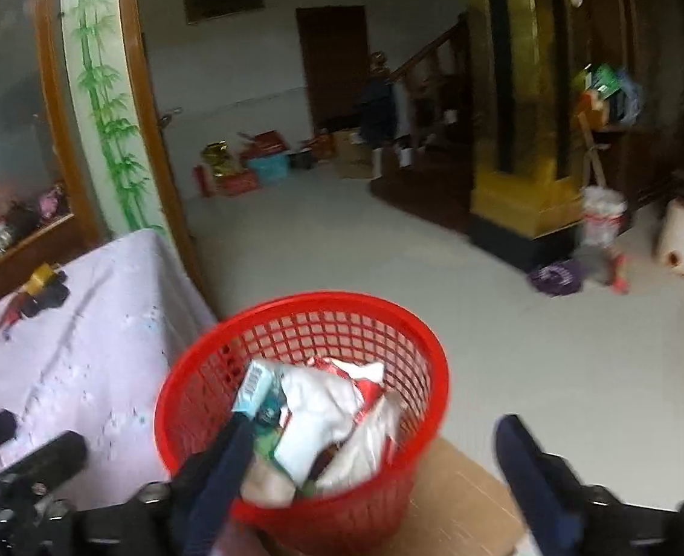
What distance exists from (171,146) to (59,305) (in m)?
4.007

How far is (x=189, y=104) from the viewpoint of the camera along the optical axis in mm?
3776

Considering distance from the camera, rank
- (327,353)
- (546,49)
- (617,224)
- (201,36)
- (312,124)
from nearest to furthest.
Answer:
(327,353) → (546,49) → (617,224) → (201,36) → (312,124)

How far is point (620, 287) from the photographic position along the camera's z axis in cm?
149.0

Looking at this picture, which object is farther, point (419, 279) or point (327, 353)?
point (419, 279)

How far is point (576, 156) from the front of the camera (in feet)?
5.128

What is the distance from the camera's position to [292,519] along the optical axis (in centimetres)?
15.6

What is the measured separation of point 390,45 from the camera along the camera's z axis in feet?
14.263

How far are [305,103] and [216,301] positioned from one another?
335.5 cm

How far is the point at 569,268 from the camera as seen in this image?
1.662 meters

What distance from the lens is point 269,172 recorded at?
13.483 feet

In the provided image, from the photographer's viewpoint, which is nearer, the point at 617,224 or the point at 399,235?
the point at 617,224

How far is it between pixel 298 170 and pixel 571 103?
10.851 feet

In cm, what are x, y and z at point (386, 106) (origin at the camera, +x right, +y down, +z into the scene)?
(32.1, -135.8, 268.3)

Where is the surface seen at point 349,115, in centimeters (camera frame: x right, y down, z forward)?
(6.6, -217.0, 462.5)

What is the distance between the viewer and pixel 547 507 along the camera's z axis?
63mm

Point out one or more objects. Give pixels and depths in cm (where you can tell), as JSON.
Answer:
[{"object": "light blue carton", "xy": [257, 387], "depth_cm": 29.0}, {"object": "red mesh basket", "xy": [321, 323]}, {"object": "pale purple flowered cloth", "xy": [79, 359], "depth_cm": 35.9}, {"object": "brown cardboard box", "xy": [442, 529], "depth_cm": 28.4}]

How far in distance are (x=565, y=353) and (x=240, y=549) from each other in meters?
1.414
